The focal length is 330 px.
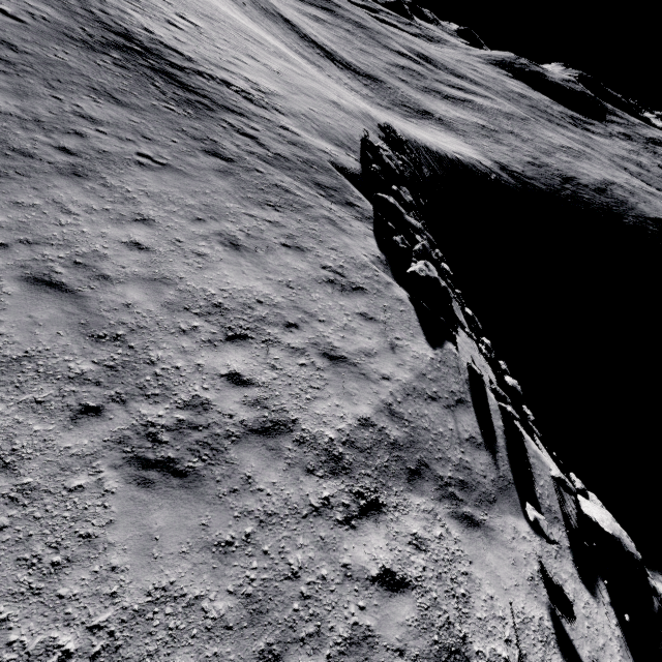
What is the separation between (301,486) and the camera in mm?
5398

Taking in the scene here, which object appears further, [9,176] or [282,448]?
[9,176]

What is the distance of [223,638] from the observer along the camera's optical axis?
13.0 feet

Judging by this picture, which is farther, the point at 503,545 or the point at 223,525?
the point at 503,545

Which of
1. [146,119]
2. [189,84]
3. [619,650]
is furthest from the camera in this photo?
[189,84]

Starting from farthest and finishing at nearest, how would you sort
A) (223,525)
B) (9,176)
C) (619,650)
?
(9,176) → (619,650) → (223,525)

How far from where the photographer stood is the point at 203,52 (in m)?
18.1

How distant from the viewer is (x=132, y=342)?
238 inches

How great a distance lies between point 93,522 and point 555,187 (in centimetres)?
8129

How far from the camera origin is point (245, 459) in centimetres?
538

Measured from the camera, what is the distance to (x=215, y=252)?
840 centimetres

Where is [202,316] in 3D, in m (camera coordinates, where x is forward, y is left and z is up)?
(6.98, 2.72, 0.32)

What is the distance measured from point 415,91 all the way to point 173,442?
319 ft

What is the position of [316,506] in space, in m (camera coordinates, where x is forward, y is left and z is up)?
(5.28, 0.24, -2.80)

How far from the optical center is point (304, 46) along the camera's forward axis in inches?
2297

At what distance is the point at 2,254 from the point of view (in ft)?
20.5

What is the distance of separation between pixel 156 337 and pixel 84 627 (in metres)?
4.13

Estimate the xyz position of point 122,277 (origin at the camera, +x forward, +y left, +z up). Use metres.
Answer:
(6.88, 4.33, 1.11)

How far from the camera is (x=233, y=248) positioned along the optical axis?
8758 mm

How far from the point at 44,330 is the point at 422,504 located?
7.44 meters

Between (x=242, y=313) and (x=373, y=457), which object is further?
(x=242, y=313)

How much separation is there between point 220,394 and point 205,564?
253 cm

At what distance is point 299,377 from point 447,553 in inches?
163
